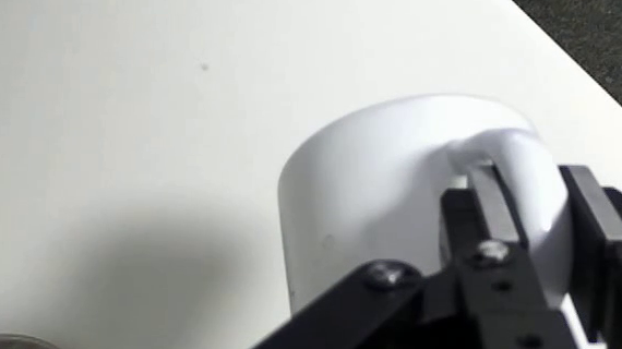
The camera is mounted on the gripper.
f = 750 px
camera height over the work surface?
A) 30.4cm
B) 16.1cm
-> A) 30.4cm
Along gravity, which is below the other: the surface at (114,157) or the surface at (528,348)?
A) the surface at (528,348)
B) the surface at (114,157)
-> B) the surface at (114,157)
